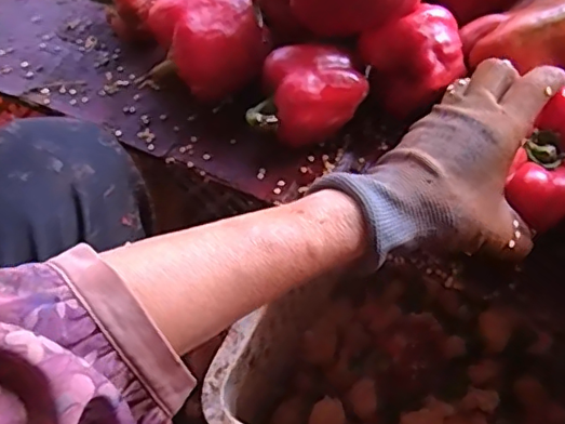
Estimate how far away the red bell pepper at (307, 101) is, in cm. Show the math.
Endpoints: (247, 111), (356, 110)
Actual span ≈ 7.9 cm
Apparent span = √((356 - 247)² + (111 - 110)²) = 109 px
Focal length ≈ 610 px
Distance = focal length × actual span / apparent span = 610 × 7.9 / 109 = 44.2 cm
